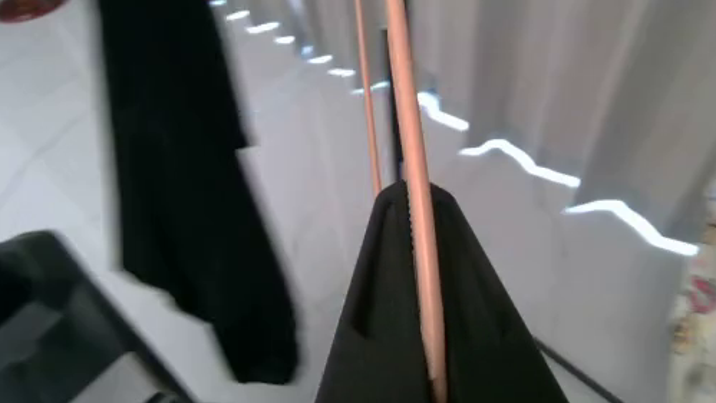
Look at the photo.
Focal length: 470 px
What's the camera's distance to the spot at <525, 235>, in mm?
Approximately 1366 mm
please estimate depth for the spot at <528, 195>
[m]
Approximately 1.455 m
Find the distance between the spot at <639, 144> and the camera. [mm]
Approximately 1282 mm
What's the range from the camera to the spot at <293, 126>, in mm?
Approximately 1776 mm
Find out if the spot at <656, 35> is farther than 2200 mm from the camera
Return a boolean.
False
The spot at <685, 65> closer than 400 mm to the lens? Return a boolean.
False
